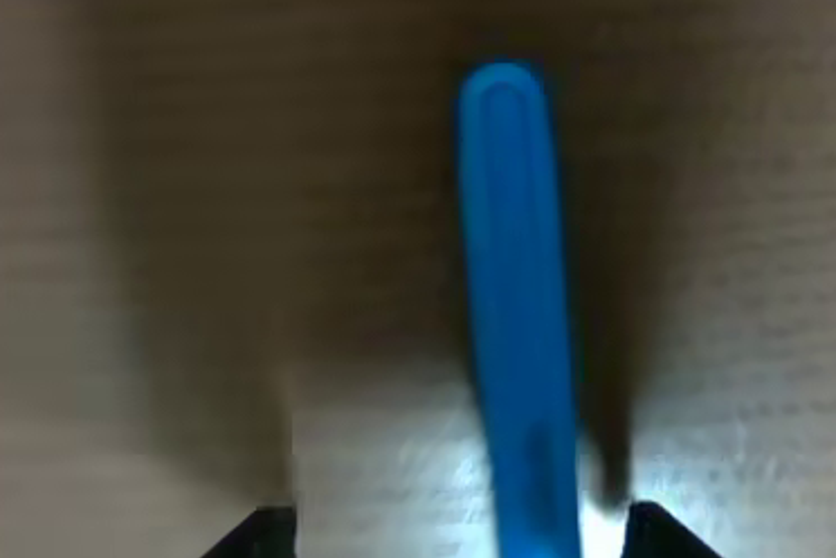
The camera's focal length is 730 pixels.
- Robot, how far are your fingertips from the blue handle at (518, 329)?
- Around 34mm.
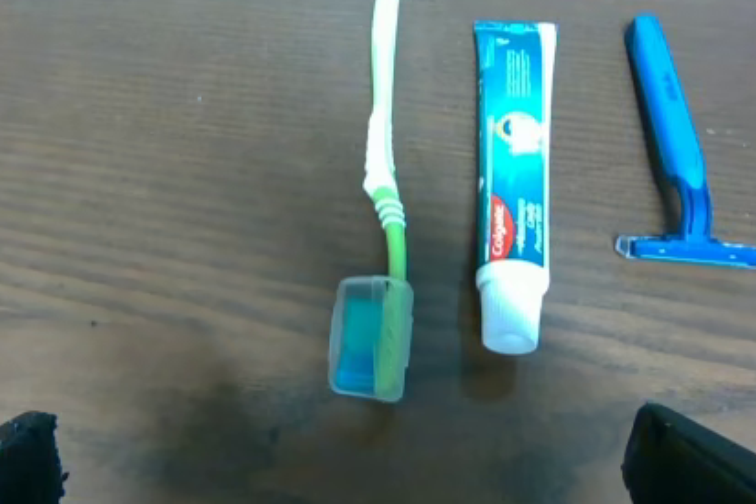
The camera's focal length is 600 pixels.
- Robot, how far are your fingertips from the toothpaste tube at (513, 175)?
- Around 129mm.
